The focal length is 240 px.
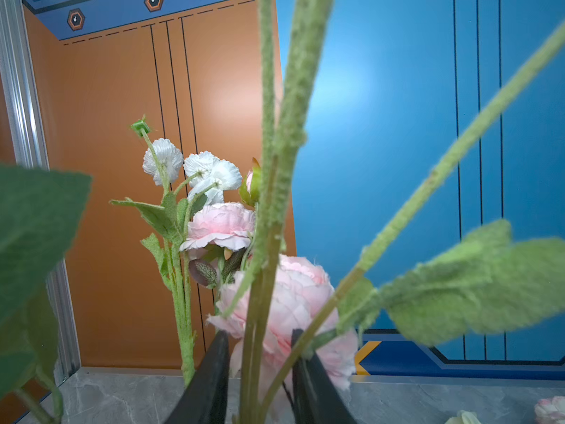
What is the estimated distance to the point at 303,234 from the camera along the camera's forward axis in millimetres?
525

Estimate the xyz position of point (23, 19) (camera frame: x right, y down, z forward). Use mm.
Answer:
(-615, -428, 490)

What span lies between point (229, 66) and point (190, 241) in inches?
17.22

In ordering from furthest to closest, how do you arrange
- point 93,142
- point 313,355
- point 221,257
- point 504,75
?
point 93,142 → point 504,75 → point 221,257 → point 313,355

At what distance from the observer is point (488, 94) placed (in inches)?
18.64

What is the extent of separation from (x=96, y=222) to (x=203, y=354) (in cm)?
40.3

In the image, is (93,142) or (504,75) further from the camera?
(93,142)

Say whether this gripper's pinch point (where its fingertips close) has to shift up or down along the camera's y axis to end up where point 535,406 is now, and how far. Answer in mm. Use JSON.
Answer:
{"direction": "down", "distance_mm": 255}

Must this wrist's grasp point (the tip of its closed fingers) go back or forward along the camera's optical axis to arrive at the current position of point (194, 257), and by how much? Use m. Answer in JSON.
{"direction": "forward", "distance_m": 0.098}

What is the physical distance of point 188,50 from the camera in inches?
19.25

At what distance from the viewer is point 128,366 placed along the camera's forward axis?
23.23 inches

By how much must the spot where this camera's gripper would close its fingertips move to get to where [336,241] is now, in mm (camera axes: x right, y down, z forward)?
(122, 11, 428)

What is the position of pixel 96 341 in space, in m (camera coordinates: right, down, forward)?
(-0.492, 0.321, 0.589)

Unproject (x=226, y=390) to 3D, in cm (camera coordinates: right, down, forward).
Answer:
(-2.1, 6.1, 8.7)

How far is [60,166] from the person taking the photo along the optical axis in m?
0.537

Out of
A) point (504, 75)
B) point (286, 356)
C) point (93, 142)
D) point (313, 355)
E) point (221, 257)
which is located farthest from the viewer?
point (93, 142)

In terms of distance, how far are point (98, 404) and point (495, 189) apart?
88.3cm

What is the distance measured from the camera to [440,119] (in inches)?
19.01

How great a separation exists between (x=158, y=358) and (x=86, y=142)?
0.532m

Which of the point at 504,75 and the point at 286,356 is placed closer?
the point at 286,356

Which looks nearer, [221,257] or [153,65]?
[221,257]

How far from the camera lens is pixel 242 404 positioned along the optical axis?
88mm

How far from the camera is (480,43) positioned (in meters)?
0.464

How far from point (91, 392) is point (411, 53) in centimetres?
93.0

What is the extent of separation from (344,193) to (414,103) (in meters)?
0.205

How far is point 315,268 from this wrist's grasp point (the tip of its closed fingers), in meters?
0.058

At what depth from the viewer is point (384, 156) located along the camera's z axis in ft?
1.629
